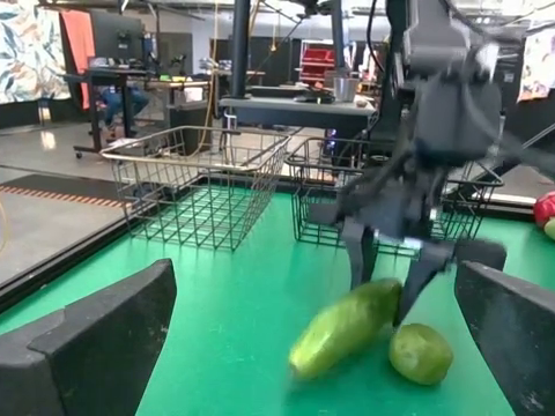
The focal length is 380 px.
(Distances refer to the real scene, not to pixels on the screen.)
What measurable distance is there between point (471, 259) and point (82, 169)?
442.6 centimetres

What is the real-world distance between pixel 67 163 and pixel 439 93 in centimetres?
471.6

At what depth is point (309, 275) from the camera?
1.530ft

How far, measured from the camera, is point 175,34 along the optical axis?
14.361ft

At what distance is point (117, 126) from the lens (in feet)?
15.245

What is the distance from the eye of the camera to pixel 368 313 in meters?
0.321

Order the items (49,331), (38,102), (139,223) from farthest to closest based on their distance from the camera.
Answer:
(38,102) > (139,223) > (49,331)

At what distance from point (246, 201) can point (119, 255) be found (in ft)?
0.880

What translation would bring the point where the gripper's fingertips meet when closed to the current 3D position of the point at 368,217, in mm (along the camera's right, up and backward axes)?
(69, 11, -225)

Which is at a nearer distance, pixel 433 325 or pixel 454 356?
pixel 454 356

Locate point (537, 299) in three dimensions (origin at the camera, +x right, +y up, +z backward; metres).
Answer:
(0.055, -0.020, -0.077)

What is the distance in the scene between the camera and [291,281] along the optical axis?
451 mm

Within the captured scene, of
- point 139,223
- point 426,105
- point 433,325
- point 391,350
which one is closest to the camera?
point 426,105

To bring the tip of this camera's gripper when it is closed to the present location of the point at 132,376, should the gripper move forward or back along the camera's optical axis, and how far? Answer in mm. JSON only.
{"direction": "back", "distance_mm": 27}

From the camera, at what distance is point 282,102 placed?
1138 millimetres

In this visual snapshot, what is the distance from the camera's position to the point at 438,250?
1.027 feet

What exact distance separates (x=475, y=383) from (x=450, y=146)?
198 mm

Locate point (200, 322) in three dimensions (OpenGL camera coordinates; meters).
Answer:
(-0.076, -0.115, -0.373)

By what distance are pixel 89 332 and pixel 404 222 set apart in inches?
11.15

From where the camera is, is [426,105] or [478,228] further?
[478,228]

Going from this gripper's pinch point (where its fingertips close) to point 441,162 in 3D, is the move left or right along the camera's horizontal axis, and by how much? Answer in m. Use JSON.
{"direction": "right", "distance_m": 0.112}

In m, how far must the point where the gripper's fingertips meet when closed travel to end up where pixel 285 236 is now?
0.466

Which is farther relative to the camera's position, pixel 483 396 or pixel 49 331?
pixel 483 396

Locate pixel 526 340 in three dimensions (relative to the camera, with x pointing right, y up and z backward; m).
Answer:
(0.054, -0.028, -0.078)

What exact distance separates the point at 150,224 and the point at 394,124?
447mm

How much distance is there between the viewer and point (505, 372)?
0.085 meters

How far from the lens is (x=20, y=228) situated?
277.3 cm
